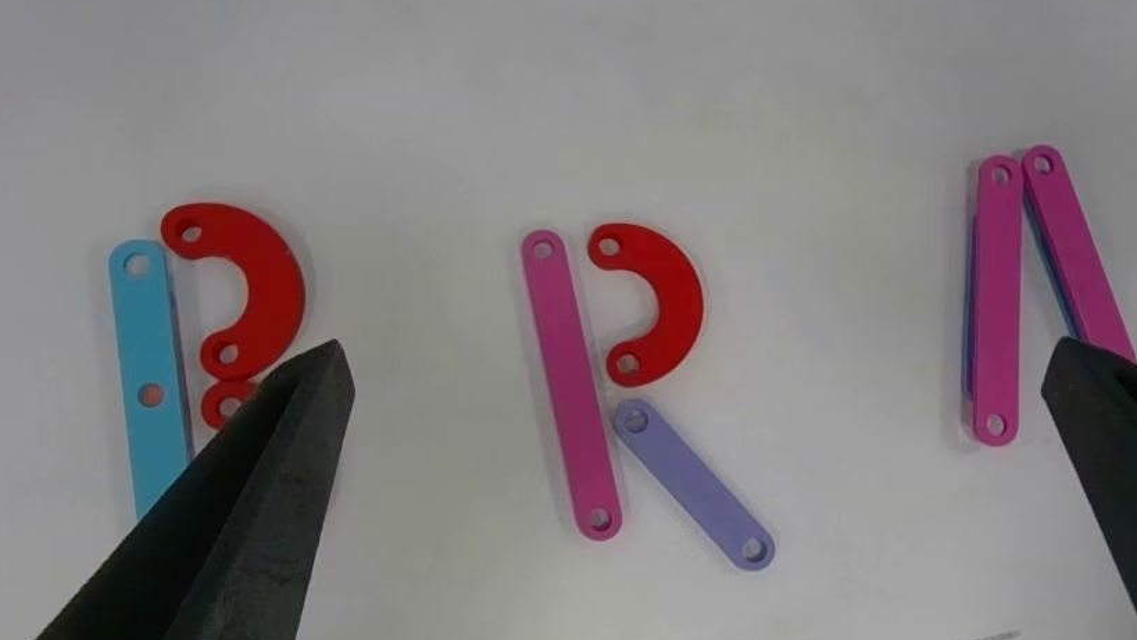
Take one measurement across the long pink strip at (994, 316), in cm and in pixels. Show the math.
Actual span ≈ 13.1 cm
Endpoints: (993, 444), (997, 156)
Apparent span = √((997 - 993)² + (444 - 156)²) = 288 px
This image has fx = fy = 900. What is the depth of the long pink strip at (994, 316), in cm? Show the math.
Distance = focal length × actual span / apparent span = 900 × 13.1 / 288 = 40.9 cm
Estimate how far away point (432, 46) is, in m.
0.38
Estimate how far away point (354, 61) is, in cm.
37.6
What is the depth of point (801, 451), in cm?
37.8
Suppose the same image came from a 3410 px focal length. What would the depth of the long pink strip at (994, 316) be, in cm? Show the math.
Distance = focal length × actual span / apparent span = 3410 × 13.1 / 288 = 155.1 cm
